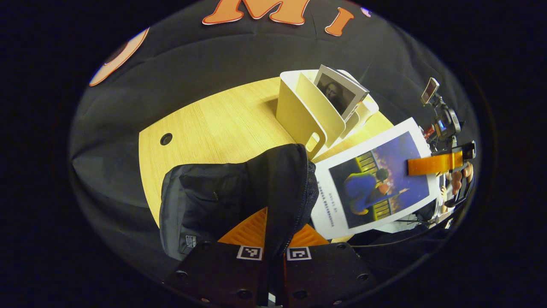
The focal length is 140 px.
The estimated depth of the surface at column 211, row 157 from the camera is 0.385 metres.
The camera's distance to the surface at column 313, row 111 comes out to 0.407 metres.
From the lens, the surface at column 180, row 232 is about 0.195 metres away.
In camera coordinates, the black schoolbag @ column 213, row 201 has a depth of 0.266 metres.
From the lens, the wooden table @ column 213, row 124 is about 0.440 metres away.
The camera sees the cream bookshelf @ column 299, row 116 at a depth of 0.350 metres.
